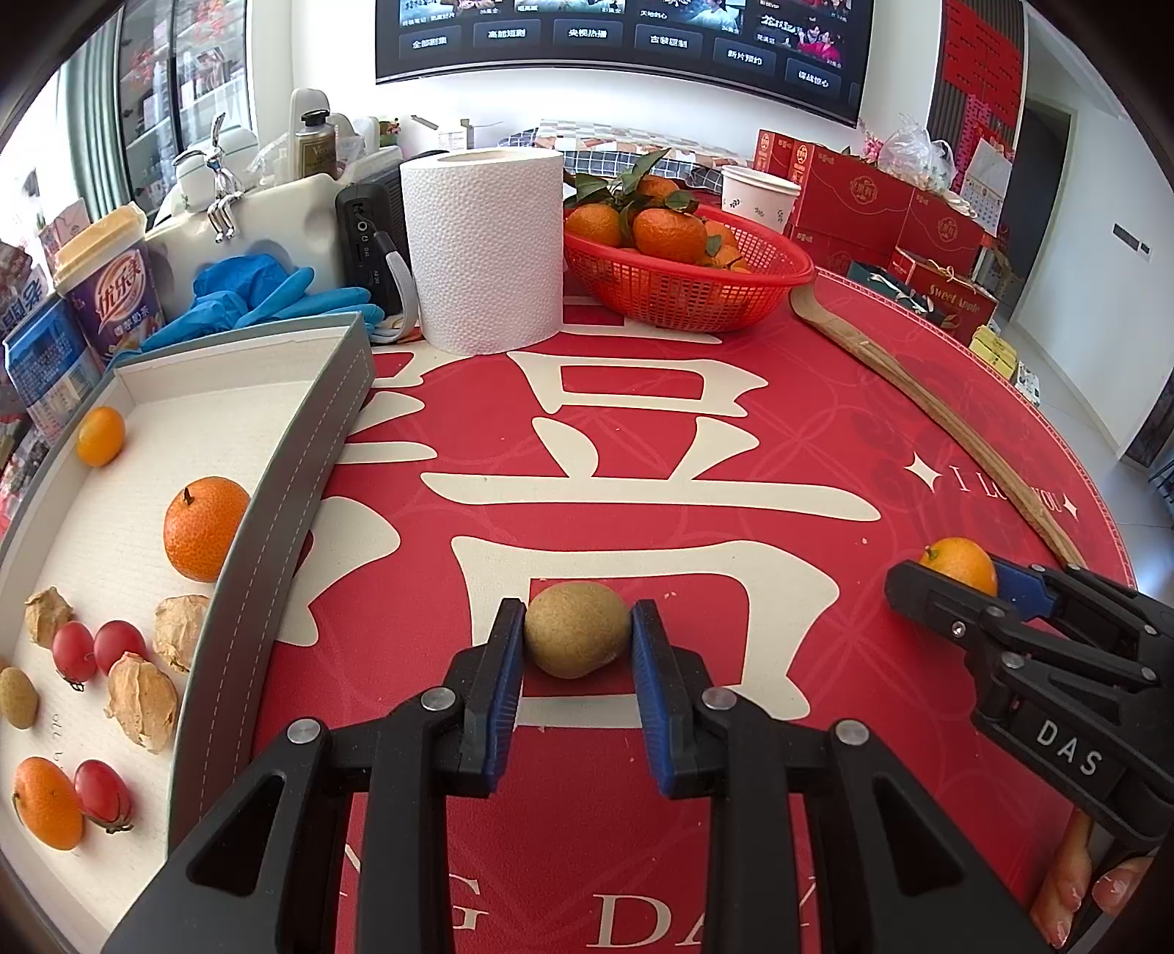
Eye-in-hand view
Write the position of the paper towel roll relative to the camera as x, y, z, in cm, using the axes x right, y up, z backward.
(-3.9, 10.8, -16.8)
